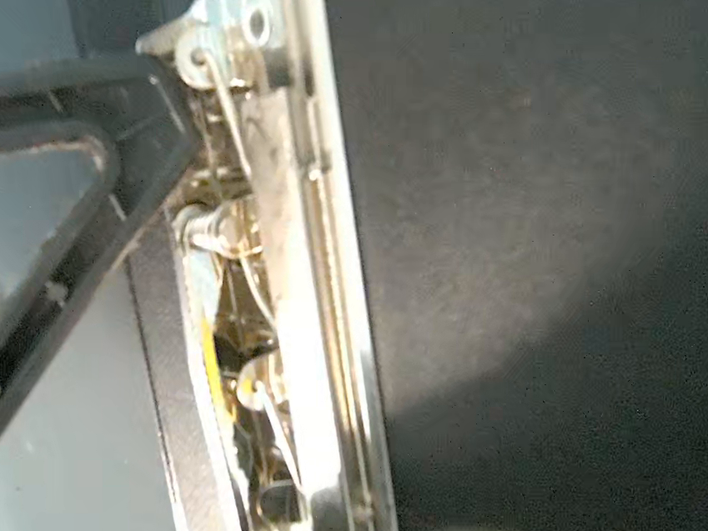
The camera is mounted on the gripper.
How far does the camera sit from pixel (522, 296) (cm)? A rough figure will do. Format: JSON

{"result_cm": 7}

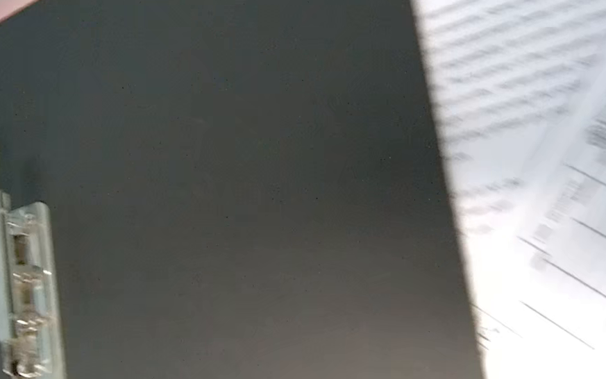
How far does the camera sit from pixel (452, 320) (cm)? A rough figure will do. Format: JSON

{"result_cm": 17}

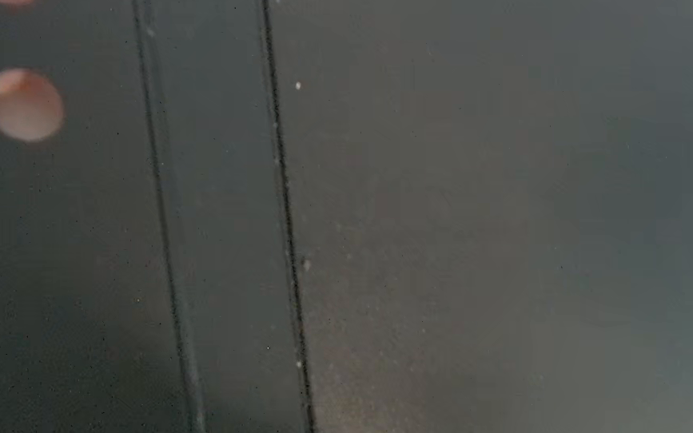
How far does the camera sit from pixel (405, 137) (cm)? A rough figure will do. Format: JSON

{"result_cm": 10}

